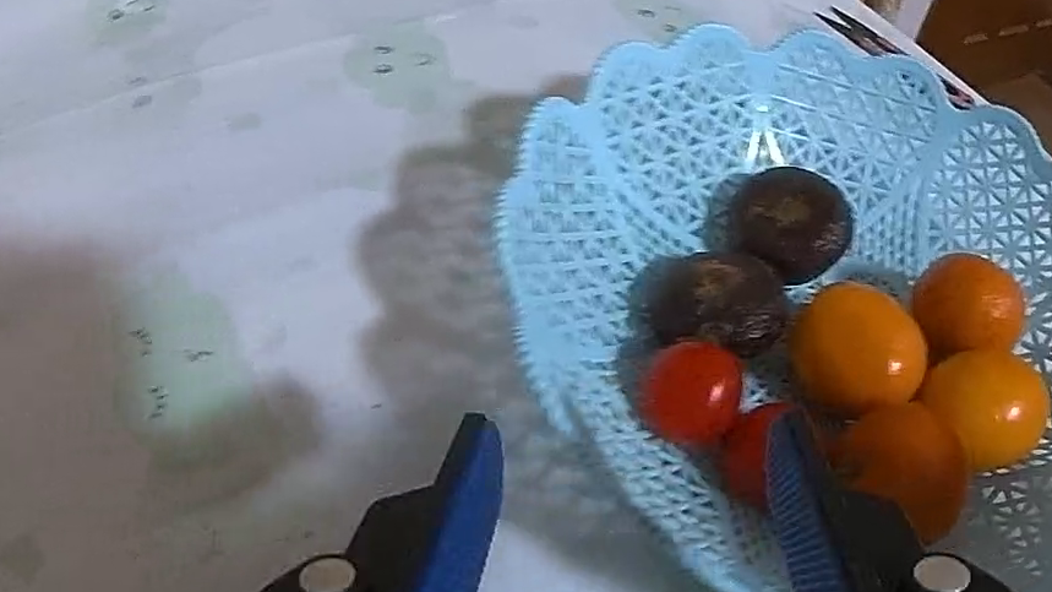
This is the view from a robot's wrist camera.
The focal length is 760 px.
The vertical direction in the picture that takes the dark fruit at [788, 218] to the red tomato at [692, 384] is down.
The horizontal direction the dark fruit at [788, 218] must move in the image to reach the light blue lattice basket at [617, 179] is left.
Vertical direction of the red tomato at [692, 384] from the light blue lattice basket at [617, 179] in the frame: down
